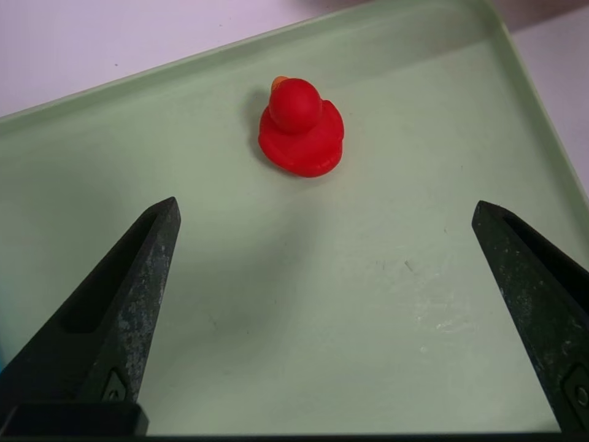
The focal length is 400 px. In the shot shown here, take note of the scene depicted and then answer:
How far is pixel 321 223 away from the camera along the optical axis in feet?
0.739

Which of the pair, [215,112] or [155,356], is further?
[215,112]

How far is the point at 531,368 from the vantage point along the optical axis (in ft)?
0.715

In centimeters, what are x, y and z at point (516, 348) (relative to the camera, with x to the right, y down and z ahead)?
(12.4, 7.2, 21.9)

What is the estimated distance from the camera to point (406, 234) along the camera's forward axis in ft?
0.744

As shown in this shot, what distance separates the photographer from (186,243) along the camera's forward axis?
0.220m

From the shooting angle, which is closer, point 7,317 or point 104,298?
point 104,298

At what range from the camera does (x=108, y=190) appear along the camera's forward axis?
0.732ft

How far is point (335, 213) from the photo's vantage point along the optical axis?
227mm

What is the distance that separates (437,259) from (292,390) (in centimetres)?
10.8

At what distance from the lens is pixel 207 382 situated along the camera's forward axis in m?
0.209

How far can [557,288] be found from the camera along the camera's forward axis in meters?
0.084

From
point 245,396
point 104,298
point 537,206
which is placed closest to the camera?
point 104,298

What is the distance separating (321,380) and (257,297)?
5.7cm

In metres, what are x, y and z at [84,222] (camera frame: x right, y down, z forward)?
(-0.117, 0.001, 0.219)

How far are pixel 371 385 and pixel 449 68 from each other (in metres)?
0.194

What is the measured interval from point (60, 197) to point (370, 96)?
189mm

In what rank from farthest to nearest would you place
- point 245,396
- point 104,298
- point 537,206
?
1. point 537,206
2. point 245,396
3. point 104,298

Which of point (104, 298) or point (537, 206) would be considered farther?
point (537, 206)

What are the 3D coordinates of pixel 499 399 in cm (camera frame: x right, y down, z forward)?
(11.3, 9.8, 21.4)

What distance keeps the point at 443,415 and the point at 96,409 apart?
0.670ft

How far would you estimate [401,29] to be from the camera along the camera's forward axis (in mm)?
247

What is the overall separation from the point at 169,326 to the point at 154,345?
0.041 ft
